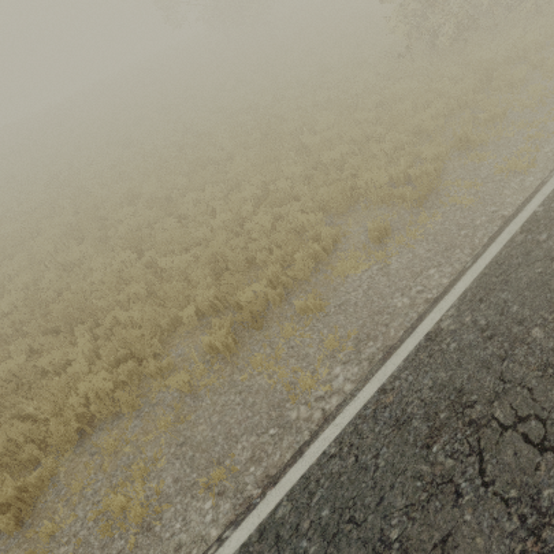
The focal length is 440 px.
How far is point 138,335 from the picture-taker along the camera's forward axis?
7.48 meters

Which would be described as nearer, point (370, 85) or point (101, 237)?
point (101, 237)

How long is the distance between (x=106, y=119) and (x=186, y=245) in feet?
63.1

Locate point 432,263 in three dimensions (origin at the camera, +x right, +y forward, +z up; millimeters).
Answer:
(2489, 6824, 231)

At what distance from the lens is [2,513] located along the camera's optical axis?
612cm

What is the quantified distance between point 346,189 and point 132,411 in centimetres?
569

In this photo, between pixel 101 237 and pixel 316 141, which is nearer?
pixel 316 141

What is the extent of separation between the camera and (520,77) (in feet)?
34.3

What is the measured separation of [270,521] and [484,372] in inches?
110

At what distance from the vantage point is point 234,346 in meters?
6.67

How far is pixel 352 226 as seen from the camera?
8481 mm

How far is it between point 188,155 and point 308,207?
7848 mm

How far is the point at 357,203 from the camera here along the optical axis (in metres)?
9.13

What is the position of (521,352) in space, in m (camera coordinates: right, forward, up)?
(2.77, 4.84, -0.84)

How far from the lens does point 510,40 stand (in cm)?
1295

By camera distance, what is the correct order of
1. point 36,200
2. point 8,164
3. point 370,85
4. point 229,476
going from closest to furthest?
point 229,476 → point 370,85 → point 36,200 → point 8,164

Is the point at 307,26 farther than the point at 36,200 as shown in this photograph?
Yes

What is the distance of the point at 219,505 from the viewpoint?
5054 mm

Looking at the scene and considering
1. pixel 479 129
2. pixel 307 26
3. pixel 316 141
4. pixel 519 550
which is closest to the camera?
pixel 519 550

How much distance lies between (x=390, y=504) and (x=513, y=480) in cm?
113

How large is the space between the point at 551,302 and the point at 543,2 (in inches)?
613

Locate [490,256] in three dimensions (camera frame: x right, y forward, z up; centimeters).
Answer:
(314, 625, 31)

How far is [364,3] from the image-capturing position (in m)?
27.2
